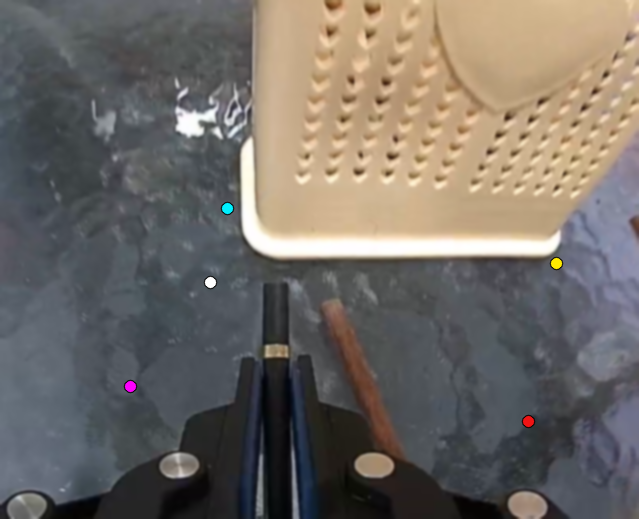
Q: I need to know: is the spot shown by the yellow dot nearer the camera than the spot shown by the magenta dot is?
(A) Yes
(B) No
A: B
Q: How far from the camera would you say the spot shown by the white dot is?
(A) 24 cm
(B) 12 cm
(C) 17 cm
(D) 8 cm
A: C
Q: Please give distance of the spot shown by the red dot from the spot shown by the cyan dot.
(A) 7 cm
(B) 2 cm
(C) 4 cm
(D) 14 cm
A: D
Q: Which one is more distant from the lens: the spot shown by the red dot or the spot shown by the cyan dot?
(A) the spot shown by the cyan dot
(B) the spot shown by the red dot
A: A
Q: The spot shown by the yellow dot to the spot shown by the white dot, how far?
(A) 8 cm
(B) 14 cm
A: B
